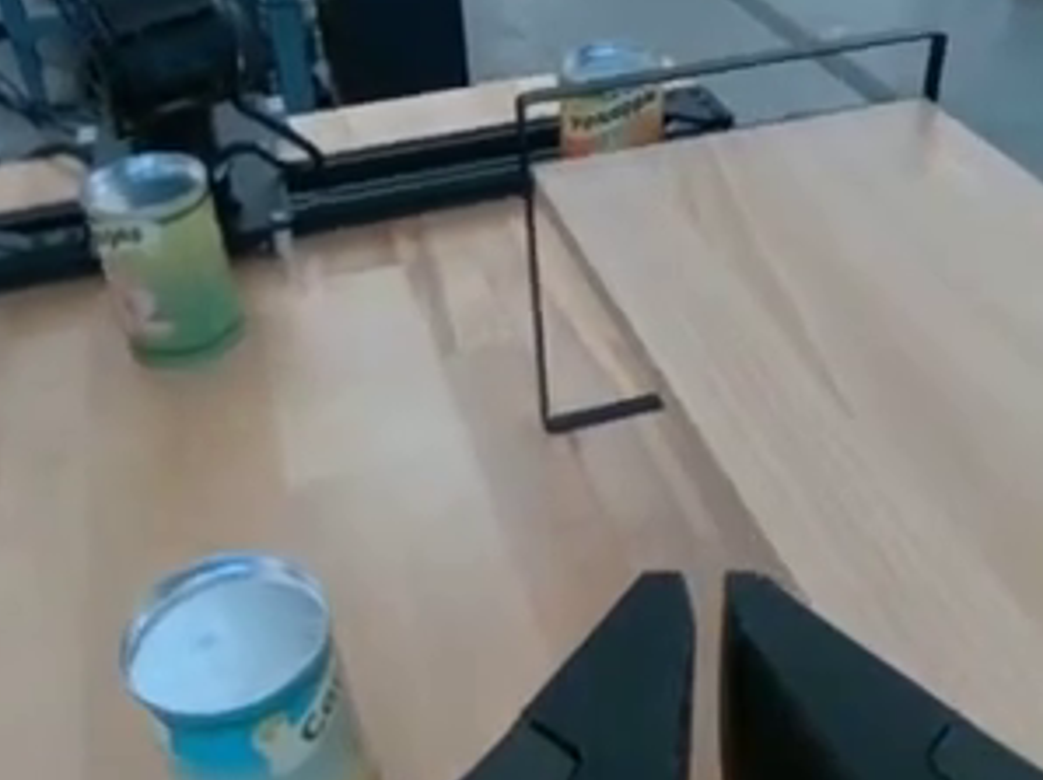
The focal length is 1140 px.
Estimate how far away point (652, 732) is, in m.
0.070
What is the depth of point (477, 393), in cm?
61.8
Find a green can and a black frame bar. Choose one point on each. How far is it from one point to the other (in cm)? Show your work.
Green can: at (148, 204), depth ~ 59.1 cm
Black frame bar: at (561, 421), depth ~ 59.4 cm
Gap across the image ~ 24.4 cm
Depth gap = 59.4 - 59.1 = 0.3 cm
Straight-line distance = sqrt(gap across the image**2 + depth gap**2) = sqrt(24.4**2 + 0.3**2) = 24.4 cm
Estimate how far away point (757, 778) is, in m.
0.091
